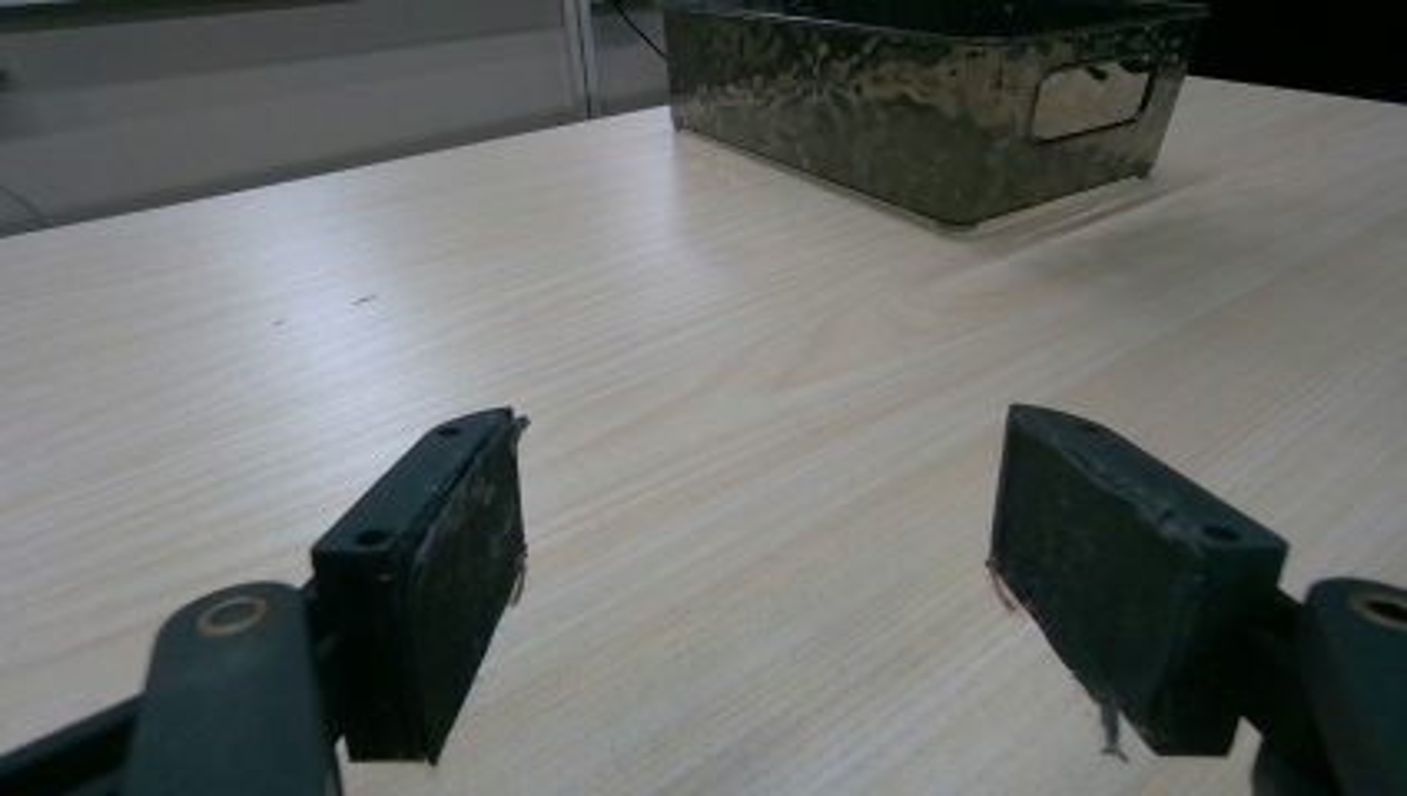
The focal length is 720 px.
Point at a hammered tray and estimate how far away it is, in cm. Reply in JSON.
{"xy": [930, 101], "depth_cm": 31.3}
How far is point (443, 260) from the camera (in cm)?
32.1
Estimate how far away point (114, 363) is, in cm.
25.5
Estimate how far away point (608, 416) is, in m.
0.225
